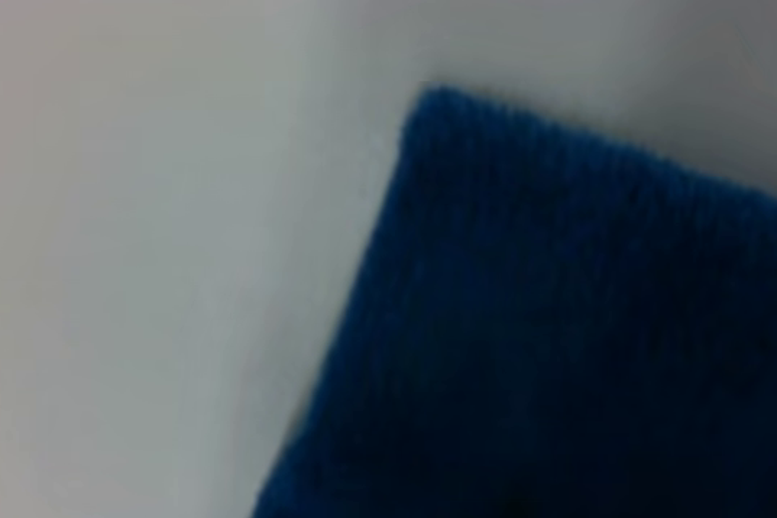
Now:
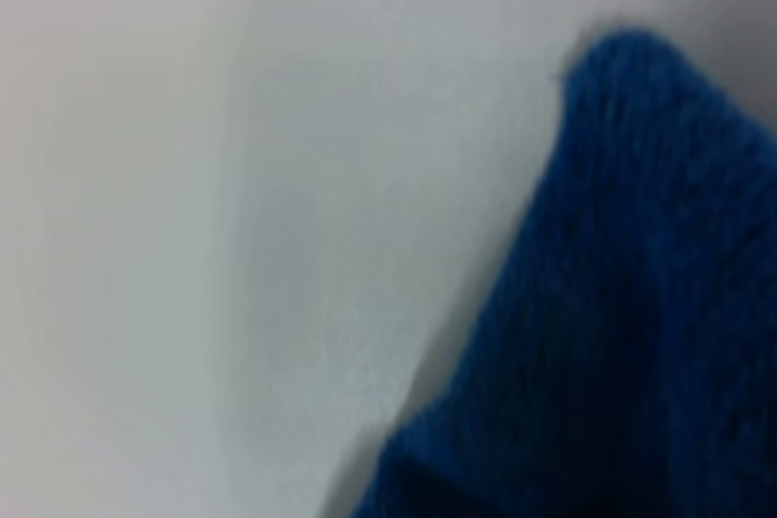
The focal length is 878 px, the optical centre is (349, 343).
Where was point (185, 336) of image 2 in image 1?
[217, 98]
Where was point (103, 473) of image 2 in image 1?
[91, 247]
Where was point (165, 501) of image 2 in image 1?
[150, 291]
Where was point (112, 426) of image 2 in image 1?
[115, 191]
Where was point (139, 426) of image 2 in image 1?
[144, 195]
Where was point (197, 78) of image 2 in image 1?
out of view
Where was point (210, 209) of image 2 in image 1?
out of view
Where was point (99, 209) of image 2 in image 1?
out of view
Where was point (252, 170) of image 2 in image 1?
out of view
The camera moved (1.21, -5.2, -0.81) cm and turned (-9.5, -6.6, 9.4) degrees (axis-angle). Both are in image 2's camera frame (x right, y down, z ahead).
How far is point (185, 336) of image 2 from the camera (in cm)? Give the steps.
Same point in image 1: (217, 98)
Lens distortion: small
With the camera's turn undone = (217, 98) rotated by (9.5, 6.6, -9.4) degrees = (262, -45)
Parallax in y = -45 - 336 = -381 px
Pixels from centre = -45 - 343 = -388 px
Depth = (focal length * move down - pixels from centre * move ahead) / parallax = (878 * (-5.2) - (-388) * (-0.81)) / (-381) = (-4565.6 - 314.28) / (-381) = -4879.88 / (-381) = 12.8 cm
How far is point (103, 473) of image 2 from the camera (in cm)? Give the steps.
Same point in image 1: (91, 247)
Lens distortion: small
With the camera's turn undone = (91, 247) rotated by (9.5, 6.6, -9.4) degrees = (168, 137)
Parallax in y = 137 - 473 = -336 px
Pixels from centre = 137 - 343 = -206 px
Depth = (focal length * move down - pixels from centre * move ahead) / parallax = (878 * (-5.2) - (-206) * (-0.81)) / (-336) = (-4565.6 - 166.86) / (-336) = -4732.46 / (-336) = 14.1 cm
